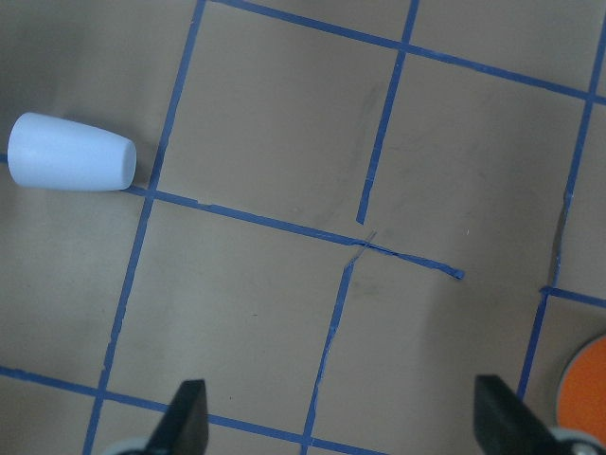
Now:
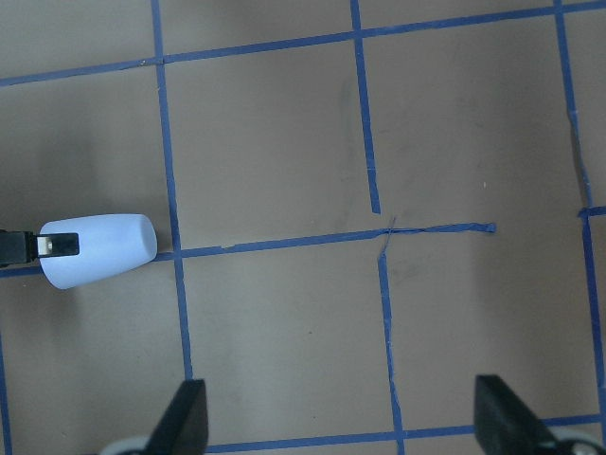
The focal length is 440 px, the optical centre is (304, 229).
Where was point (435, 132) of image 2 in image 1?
[440, 167]
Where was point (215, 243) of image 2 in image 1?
[193, 195]
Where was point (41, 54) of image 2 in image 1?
out of view
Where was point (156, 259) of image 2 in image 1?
[128, 190]
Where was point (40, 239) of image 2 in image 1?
[15, 126]
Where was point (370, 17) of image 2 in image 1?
[421, 36]
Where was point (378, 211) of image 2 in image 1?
[361, 222]
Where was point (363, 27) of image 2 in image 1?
[411, 43]
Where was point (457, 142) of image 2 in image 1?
[457, 184]
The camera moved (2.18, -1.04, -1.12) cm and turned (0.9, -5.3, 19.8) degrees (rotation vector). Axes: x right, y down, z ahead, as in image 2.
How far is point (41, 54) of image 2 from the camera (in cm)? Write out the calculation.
Same point in image 1: out of view, so can't triangulate
Depth ≈ 54.9 cm
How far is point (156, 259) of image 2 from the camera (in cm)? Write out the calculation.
Same point in image 1: (128, 190)
Lens distortion: small
Without the rotation = (128, 190) rotated by (-0.9, 5.3, -19.8) degrees = (171, 251)
Shift in x = 171 - 156 = 15 px
Pixels from centre = 171 - 304 = -133 px
Depth = (focal length · move right - pixels from centre · move ahead) / shift = (440 · 2.18 - (-133) · (-1.12)) / 15 = (959.2 - 148.96) / 15 = 810.24 / 15 = 54.0 cm
